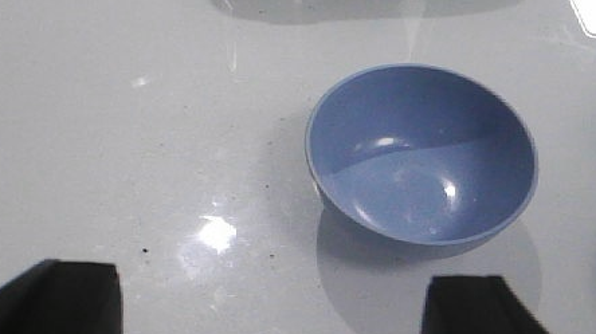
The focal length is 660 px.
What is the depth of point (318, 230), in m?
0.42
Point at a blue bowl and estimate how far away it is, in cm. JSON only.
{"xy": [419, 152], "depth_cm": 44.4}
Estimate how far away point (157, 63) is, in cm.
50.6
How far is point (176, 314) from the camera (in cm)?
38.2
